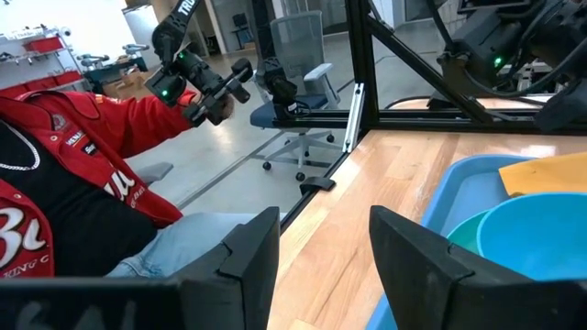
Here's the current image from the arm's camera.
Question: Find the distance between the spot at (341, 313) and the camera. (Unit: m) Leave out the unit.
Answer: 0.31

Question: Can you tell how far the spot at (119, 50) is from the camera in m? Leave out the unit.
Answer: 5.08

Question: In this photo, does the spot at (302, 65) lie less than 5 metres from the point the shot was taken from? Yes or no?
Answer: Yes.

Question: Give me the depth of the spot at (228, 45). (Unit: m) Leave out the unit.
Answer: 5.45

